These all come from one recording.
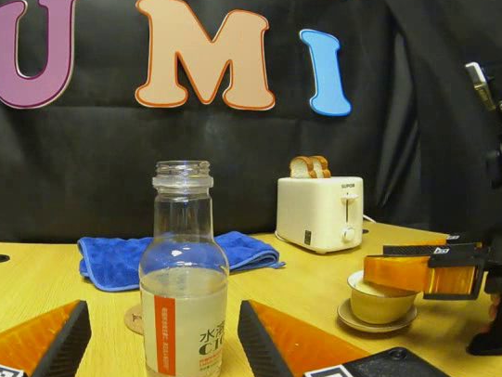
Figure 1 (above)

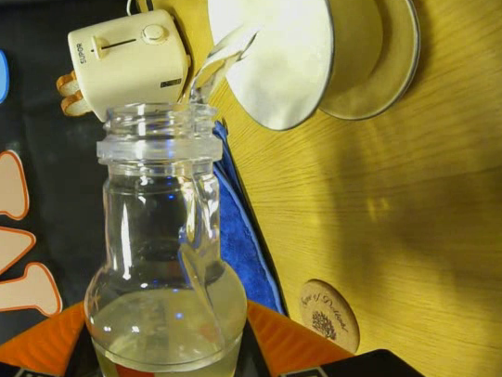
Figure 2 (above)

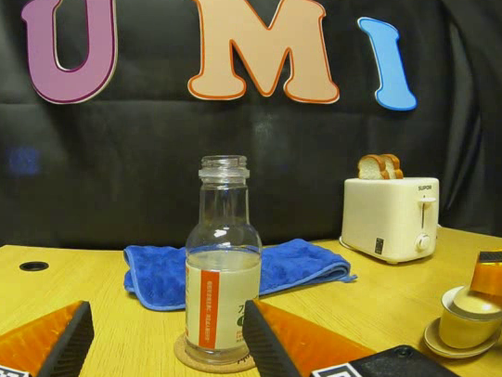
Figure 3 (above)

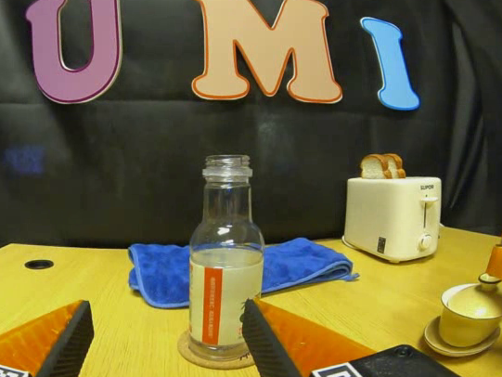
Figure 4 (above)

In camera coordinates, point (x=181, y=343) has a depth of twenty-three centimetres.
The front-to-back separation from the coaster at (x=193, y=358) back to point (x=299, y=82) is thirty-eight centimetres.
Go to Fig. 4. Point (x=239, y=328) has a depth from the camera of twenty-one centimetres.
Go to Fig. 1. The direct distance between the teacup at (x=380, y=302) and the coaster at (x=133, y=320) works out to twenty-five centimetres.
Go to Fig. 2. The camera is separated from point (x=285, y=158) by twenty-five centimetres.
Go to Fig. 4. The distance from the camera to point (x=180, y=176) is fifty-five centimetres.
